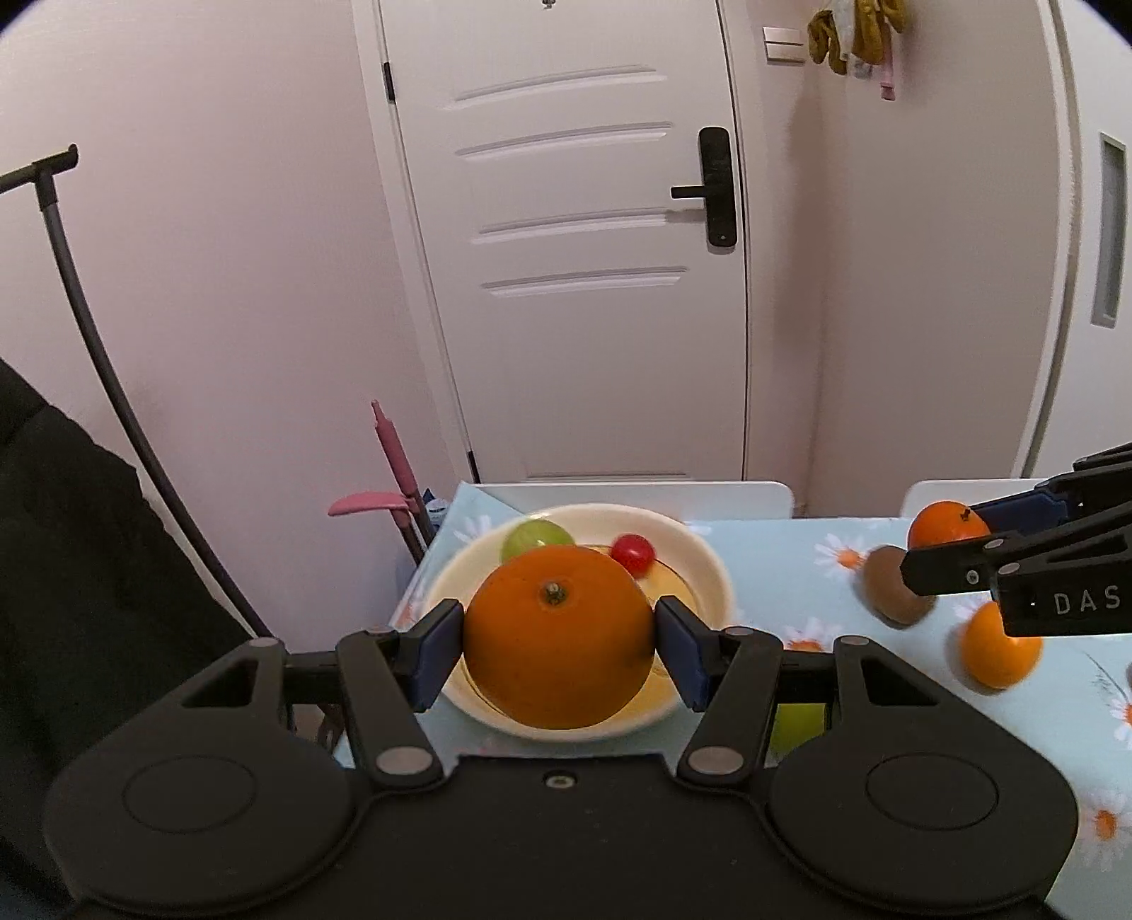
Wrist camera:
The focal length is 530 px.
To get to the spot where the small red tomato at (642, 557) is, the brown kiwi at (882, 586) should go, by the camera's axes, 16 cm left, 2 cm up and 6 cm forward.
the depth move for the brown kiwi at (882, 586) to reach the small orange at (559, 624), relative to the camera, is closer
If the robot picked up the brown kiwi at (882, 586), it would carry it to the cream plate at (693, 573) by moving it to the left in the frame.
